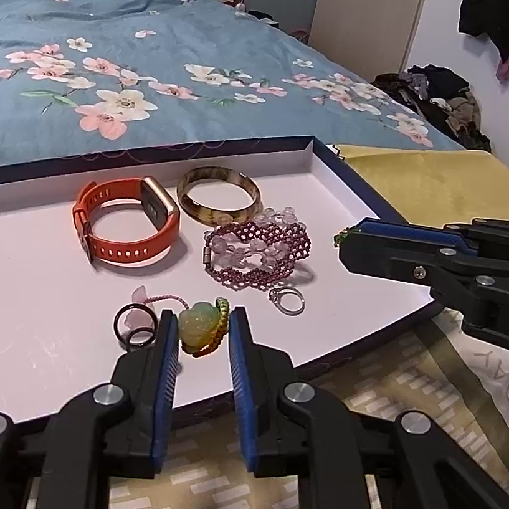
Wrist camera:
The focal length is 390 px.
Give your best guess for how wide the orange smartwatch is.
2.5 inches
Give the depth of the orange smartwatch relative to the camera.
9.4 inches
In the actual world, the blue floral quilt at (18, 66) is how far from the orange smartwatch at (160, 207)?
19.8 inches
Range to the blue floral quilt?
22.2 inches
